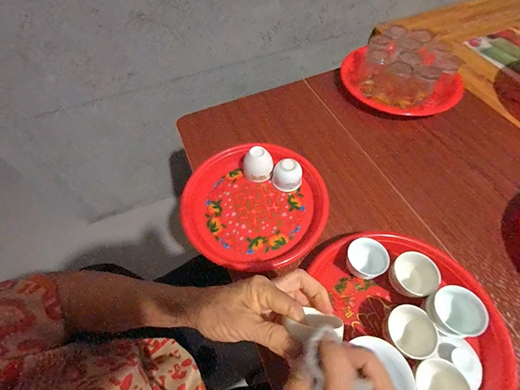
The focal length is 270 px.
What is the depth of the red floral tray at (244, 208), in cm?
46.2
